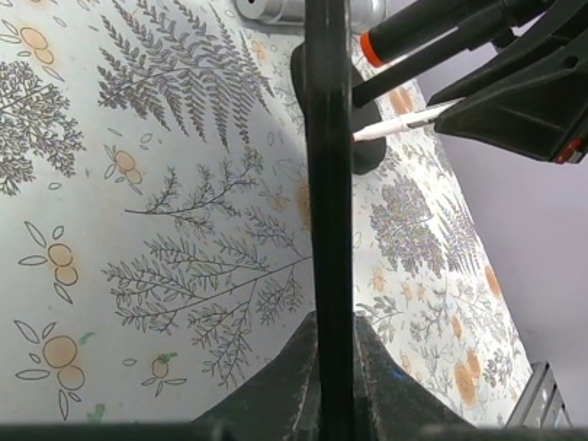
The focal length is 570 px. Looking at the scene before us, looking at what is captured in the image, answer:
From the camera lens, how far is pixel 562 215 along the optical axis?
68.8 centimetres

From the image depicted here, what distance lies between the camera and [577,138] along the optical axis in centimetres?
33.7

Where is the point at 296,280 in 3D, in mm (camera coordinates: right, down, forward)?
(2, 36, 335)

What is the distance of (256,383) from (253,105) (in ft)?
0.969

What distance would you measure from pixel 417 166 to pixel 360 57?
134 mm

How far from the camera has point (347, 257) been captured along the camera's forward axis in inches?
3.31

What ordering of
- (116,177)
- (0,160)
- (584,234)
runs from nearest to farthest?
(0,160) → (116,177) → (584,234)

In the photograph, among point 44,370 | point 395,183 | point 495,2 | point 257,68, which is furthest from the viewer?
point 395,183

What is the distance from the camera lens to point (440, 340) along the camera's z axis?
47.6 centimetres

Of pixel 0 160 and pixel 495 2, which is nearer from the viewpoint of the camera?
pixel 0 160

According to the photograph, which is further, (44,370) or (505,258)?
(505,258)

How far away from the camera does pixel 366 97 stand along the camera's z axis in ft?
1.489

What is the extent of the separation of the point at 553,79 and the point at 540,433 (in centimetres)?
32.6

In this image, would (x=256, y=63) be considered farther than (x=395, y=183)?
No

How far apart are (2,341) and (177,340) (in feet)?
0.242

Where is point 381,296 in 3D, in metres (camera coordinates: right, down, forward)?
(0.065, 0.057, 0.416)

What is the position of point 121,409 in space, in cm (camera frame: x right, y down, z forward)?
(-6.3, 7.0, 21.1)

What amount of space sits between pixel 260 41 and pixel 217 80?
0.272 ft

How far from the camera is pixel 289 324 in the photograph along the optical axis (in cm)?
31.3

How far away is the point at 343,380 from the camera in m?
0.091

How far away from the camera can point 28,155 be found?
0.736 feet

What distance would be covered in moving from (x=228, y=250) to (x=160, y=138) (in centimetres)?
6.4

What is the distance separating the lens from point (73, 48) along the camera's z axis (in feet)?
0.873
